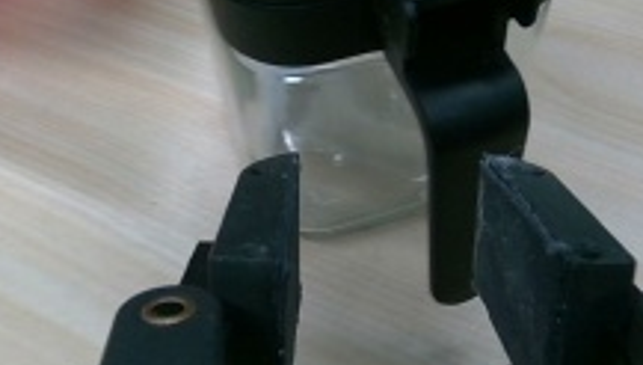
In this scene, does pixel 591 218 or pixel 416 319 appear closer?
pixel 591 218

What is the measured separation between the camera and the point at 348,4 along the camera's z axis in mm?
108

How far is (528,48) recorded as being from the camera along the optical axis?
8.43 inches

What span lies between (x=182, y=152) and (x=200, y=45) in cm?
4.6

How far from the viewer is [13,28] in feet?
0.76

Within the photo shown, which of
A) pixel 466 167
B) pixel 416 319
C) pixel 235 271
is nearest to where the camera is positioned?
pixel 235 271

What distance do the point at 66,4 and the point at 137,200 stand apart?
0.10m

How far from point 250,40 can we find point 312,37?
0.01m

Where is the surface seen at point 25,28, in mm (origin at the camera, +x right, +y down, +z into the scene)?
(-107, -56, 232)

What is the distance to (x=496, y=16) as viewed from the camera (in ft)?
0.34

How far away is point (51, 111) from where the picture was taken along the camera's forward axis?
20.8 centimetres

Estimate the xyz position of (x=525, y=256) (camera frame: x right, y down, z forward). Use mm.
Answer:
(25, 9, 78)

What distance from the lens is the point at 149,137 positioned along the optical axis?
20.0 cm

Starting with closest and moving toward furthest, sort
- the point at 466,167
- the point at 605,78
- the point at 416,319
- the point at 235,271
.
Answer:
the point at 235,271, the point at 466,167, the point at 416,319, the point at 605,78

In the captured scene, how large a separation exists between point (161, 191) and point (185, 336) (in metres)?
0.13

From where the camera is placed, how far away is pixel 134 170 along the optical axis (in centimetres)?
19.3

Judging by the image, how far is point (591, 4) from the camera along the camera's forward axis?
0.746ft

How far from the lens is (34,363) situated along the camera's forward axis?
0.525 ft

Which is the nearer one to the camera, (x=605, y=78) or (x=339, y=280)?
(x=339, y=280)

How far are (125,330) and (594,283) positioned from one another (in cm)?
5.0

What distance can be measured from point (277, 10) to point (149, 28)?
135 mm

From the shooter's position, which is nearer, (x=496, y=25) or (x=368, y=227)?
(x=496, y=25)

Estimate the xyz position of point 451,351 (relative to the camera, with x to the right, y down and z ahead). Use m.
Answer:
(0.032, 0.041, 0.157)
